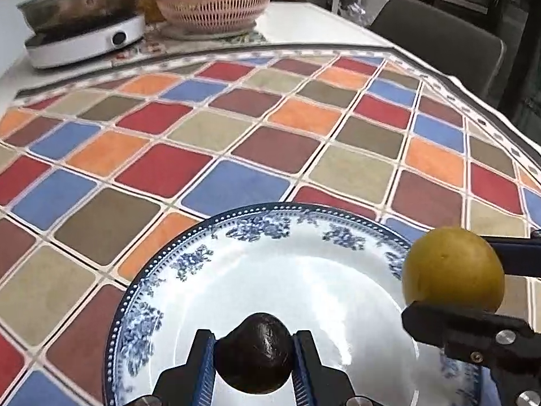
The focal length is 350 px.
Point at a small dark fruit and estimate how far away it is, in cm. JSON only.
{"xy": [253, 362], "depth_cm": 10.7}
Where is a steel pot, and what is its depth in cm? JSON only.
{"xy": [82, 0], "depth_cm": 41.4}
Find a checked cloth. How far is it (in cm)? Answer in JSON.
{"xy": [155, 139], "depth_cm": 33.2}
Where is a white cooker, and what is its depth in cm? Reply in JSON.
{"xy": [86, 37], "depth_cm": 45.7}
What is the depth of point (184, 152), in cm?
31.5
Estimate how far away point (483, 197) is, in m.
0.291
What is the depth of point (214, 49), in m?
0.522
